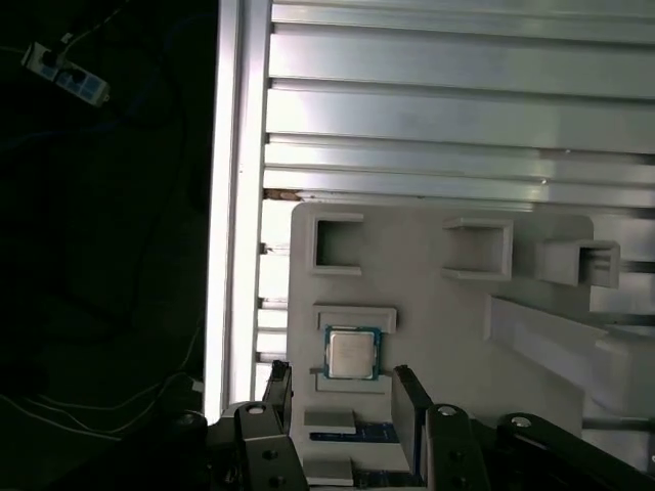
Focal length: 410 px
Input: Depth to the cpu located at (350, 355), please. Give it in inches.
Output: approximately 10.9 inches
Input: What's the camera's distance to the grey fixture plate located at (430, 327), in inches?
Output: approximately 11.4 inches
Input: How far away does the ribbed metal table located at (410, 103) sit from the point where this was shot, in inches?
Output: approximately 11.5 inches
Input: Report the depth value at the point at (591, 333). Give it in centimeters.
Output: approximately 17.4 centimeters
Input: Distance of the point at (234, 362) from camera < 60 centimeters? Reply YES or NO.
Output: YES
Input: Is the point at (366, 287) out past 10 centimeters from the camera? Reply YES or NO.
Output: YES
